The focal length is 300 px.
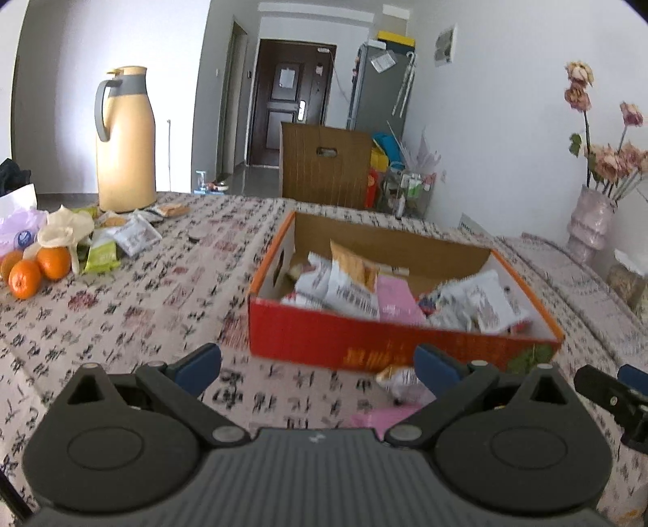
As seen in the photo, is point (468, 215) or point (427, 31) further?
point (427, 31)

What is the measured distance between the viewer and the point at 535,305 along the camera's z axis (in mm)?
301

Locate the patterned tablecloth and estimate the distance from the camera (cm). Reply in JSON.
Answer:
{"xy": [134, 308], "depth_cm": 29.8}

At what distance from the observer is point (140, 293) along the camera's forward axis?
0.324 meters

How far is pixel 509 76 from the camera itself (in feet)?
3.403

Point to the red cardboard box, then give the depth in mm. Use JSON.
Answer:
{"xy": [365, 345], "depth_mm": 248}

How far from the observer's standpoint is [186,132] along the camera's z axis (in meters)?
2.343

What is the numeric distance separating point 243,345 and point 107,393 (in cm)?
22.4

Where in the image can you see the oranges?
(35,270)

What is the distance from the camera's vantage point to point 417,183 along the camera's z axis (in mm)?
1894

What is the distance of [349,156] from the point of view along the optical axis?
3.907 ft

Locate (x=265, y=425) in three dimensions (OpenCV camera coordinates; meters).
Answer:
(-0.041, 0.119, 0.211)

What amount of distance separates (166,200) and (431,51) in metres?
2.611

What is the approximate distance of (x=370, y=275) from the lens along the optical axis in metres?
0.302

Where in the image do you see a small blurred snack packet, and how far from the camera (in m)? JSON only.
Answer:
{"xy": [399, 381], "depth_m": 0.210}

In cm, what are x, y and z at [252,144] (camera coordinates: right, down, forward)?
(-103.8, -197.8, 436.6)

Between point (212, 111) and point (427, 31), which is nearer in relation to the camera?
point (427, 31)

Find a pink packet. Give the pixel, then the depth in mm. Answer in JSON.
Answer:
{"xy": [381, 418], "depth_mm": 209}

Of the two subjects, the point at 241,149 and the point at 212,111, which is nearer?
the point at 212,111

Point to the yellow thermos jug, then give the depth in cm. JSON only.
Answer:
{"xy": [126, 142], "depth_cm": 47.2}

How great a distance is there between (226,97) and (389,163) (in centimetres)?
228.4

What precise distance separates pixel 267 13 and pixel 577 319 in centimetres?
498.8

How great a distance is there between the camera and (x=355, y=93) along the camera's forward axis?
104.75 inches
